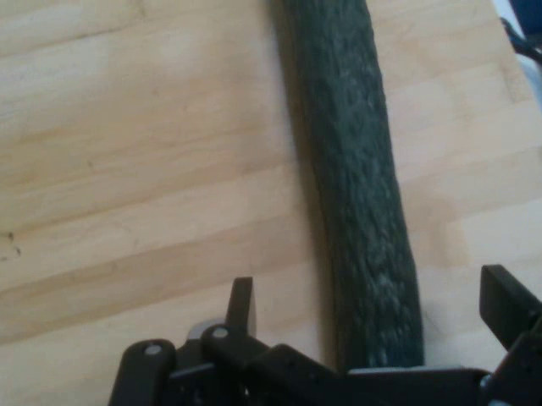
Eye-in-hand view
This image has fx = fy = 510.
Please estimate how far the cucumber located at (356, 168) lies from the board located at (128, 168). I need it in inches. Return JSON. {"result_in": 4.3}
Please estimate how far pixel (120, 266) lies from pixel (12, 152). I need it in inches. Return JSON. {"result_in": 3.0}
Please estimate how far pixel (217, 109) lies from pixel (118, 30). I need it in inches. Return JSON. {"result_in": 2.6}
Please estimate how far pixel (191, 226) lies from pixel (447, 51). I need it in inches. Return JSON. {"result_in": 6.1}
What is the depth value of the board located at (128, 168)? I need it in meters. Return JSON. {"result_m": 0.245}
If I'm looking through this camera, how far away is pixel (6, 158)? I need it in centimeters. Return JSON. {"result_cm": 24.6}
